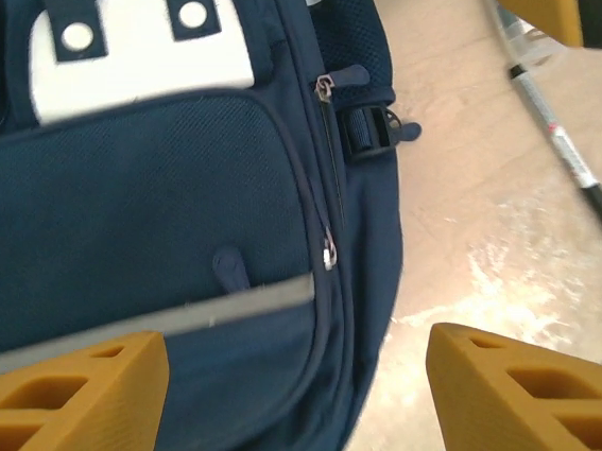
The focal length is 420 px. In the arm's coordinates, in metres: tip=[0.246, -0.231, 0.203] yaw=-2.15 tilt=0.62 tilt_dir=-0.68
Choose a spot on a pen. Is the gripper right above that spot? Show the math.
Pen: at (570, 154)
Going straight down, the gripper lands at: (279, 306)
Offset right in the image ≈ 0.214 m
Offset up in the image ≈ 0.095 m
Image right, in the arm's axes = (cos(yaw), sin(yaw)) = (cos(-2.15), sin(-2.15)) = (-0.547, -0.837)
Image up, in the arm's axes = (-sin(yaw), cos(yaw)) = (0.837, -0.547)
Move = offset right · image right + offset up · image up = 0.214 · (-0.547, -0.837) + 0.095 · (0.837, -0.547) = (-0.038, -0.231) m
New position = tip + move = (0.246, -0.231) + (-0.038, -0.231) = (0.208, -0.462) m
Distance to move = √((-0.038)² + (-0.231)²) = 0.234 m
Lined up (within 0.02 m)? 0.234 ≥ 0.02, so no
